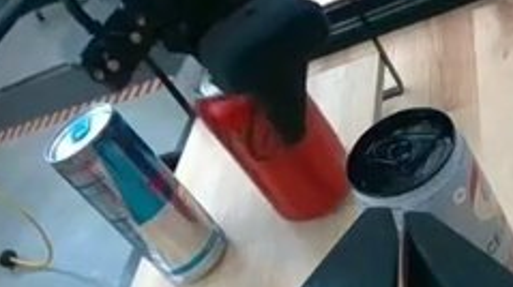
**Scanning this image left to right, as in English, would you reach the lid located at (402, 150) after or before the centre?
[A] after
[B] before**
A

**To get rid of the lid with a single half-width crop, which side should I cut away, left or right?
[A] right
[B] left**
A

